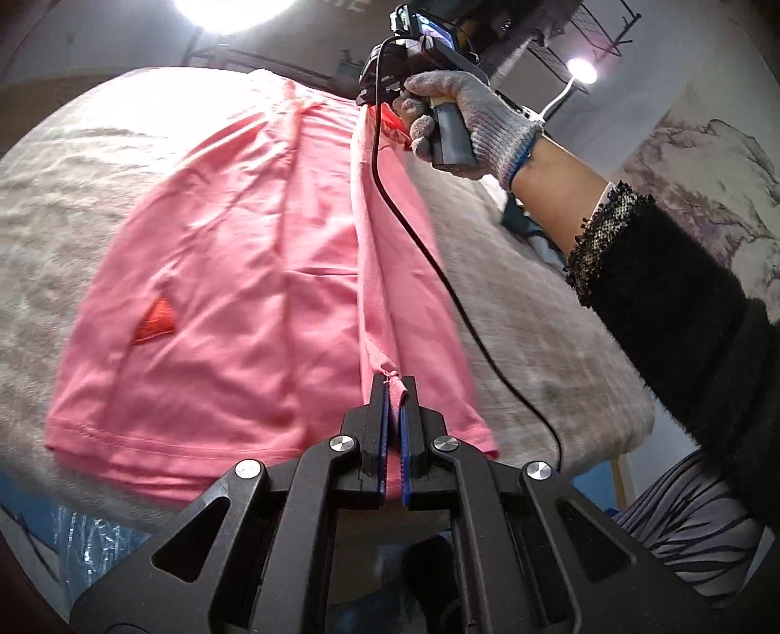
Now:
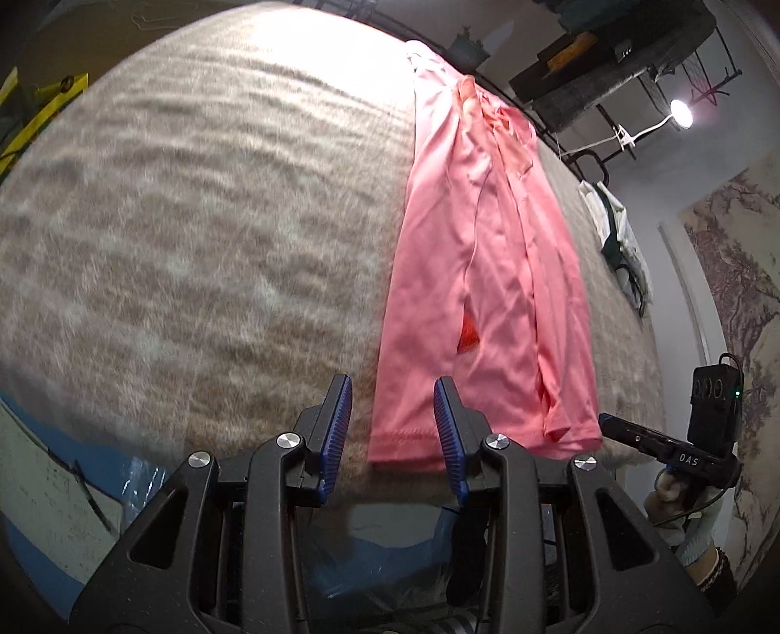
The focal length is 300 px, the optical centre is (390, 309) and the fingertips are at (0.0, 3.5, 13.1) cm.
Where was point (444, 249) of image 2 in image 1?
[157, 240]
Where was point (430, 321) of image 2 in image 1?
[108, 310]
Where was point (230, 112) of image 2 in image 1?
[48, 178]
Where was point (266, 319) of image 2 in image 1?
[17, 327]
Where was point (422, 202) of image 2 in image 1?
[143, 201]
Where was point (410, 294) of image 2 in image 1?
[96, 288]
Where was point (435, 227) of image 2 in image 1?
[147, 221]
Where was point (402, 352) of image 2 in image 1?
[77, 343]
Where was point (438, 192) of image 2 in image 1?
[168, 189]
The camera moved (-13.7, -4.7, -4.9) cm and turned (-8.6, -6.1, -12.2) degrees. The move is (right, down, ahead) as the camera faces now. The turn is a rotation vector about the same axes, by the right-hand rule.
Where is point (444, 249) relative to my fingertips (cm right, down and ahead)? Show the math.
Same point in image 1: (157, 240)
Lens distortion: too large to triangulate
Estimated depth ≈ 18.3 cm
Right of the camera ≈ 3.4 cm
Down from the camera ≈ -3.8 cm
Offset = (right, down, depth) - fingertips = (3.4, -3.8, 18.3) - (0.0, 3.5, 13.1) = (3.4, -7.3, 5.2) cm
Between the fingers? no
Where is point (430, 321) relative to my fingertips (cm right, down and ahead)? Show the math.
Same point in image 1: (108, 310)
Lens distortion: too large to triangulate
Estimated depth ≈ 16.0 cm
Right of the camera = (x - centre x) × depth / focal length = (430 - 390) × 16.0 / 300 = 2.1 cm
Down from the camera = (y - centre y) × depth / focal length = (321 - 309) × 16.0 / 300 = 0.6 cm
Offset = (right, down, depth) - fingertips = (2.1, 0.6, 16.0) - (0.0, 3.5, 13.1) = (2.1, -2.9, 2.9) cm
Between the fingers? no
